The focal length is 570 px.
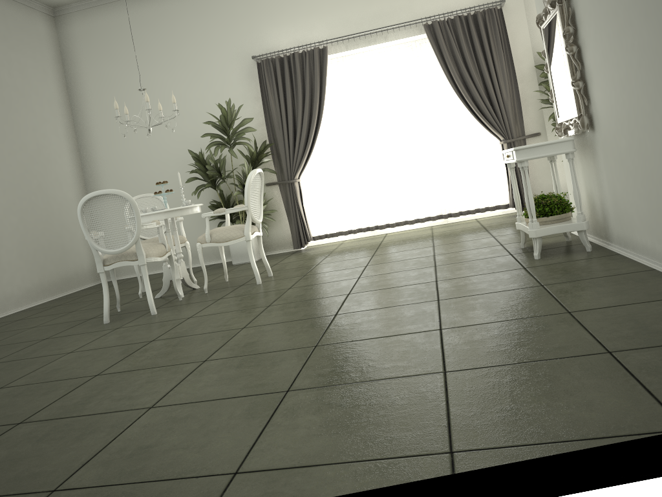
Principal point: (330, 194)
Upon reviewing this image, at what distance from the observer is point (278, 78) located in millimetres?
7473

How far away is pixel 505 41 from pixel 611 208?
12.7 ft

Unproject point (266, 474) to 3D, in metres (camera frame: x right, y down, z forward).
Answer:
(-0.18, 0.78, 1.59)

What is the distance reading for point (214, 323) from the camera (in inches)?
150

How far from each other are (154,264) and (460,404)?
6.99m

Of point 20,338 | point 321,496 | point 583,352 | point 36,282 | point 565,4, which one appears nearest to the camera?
point 321,496

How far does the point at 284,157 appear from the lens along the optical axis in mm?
7519

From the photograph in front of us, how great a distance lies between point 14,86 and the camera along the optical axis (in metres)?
7.19

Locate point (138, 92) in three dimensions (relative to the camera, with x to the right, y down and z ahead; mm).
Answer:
(-2736, -1440, 8093)

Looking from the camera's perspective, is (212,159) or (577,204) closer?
(577,204)

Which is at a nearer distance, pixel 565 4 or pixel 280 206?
pixel 565 4

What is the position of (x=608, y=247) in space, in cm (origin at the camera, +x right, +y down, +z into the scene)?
(193, 37, 396)

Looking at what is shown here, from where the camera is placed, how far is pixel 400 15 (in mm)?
7445

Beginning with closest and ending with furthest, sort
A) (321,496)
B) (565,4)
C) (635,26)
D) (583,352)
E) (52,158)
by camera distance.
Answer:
1. (321,496)
2. (583,352)
3. (635,26)
4. (565,4)
5. (52,158)

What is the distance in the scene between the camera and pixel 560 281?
127 inches

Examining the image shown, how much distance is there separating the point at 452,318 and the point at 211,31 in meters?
6.19

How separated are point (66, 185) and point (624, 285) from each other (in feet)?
23.5

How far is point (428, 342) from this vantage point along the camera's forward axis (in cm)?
254

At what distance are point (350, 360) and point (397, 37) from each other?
568cm

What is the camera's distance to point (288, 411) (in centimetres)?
203

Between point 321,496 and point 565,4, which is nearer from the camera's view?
point 321,496

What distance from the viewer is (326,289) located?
4342 mm

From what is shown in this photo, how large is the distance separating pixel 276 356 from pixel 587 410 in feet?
4.99
